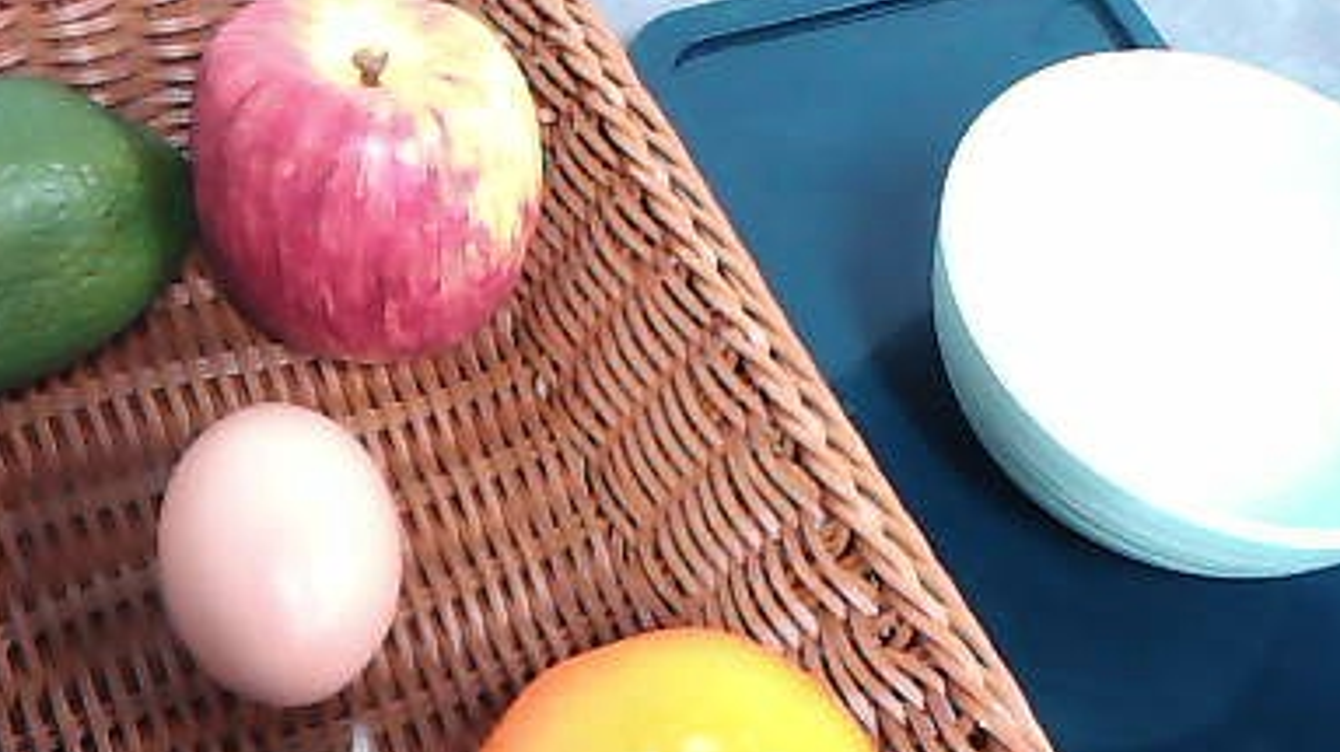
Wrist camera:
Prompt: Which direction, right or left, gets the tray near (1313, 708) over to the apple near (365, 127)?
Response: left

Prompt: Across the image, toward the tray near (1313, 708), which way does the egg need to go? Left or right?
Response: right

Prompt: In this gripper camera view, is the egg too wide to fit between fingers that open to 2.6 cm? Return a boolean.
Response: True

